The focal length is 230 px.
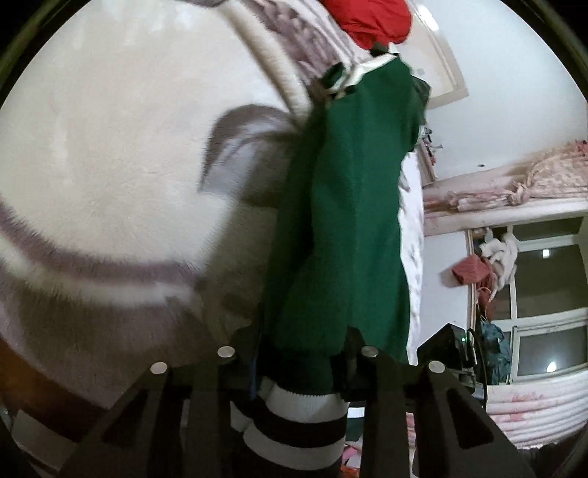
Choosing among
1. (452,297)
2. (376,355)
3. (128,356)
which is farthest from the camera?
(452,297)

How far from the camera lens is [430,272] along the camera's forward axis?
1.634 meters

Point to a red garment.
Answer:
(371, 18)

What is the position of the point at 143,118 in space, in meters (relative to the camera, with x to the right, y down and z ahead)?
(-0.115, -0.099, 0.121)

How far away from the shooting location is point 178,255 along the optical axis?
0.472 ft

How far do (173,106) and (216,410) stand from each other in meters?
0.202

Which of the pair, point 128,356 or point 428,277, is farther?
point 428,277

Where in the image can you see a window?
(543,294)

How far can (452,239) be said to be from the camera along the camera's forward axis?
63.43 inches

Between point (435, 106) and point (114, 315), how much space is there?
2339mm

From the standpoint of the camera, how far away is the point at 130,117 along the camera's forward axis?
11.3 centimetres

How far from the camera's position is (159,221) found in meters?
0.134

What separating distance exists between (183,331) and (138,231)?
76 millimetres

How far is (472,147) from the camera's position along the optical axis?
5.235ft

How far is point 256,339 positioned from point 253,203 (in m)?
0.134

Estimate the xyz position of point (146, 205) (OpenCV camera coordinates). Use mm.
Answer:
(-100, -29, 127)

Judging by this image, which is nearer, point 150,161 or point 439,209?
point 150,161

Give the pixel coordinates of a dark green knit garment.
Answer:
(346,205)

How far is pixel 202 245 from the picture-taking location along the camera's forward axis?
0.159m

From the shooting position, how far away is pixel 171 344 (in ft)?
0.435
